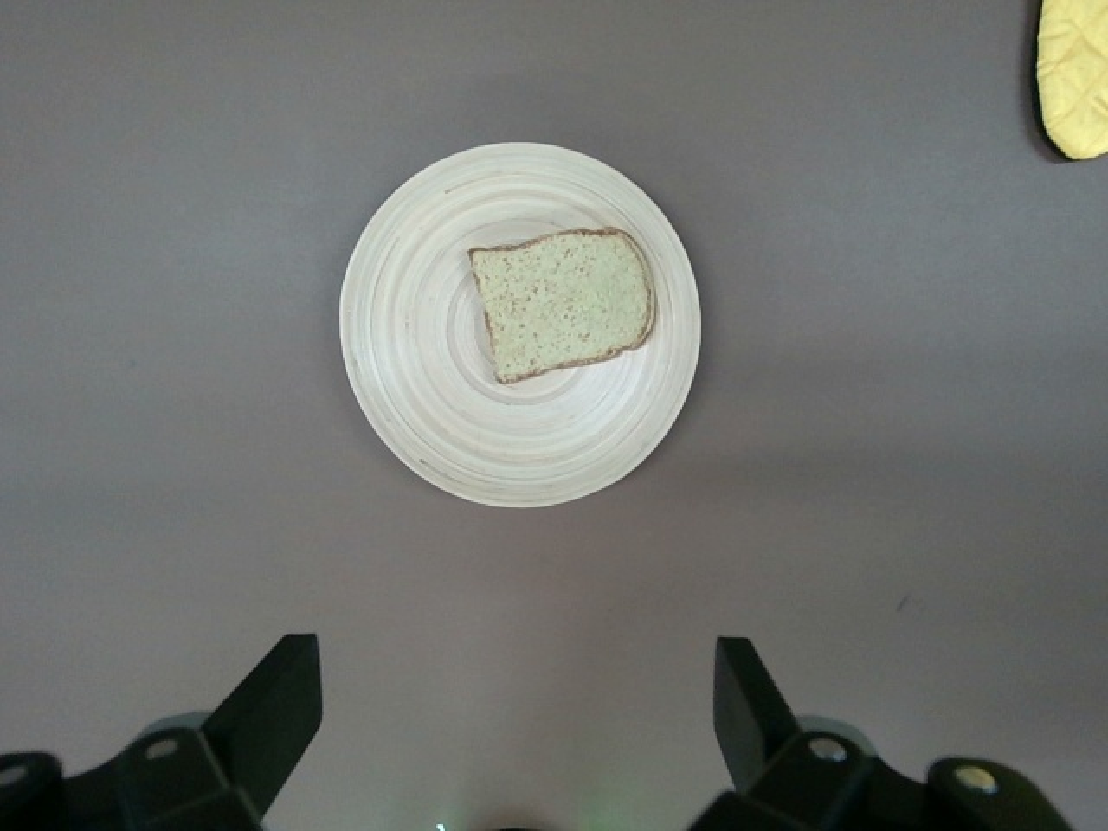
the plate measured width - 12.0 in.
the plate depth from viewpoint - 23.7 in.
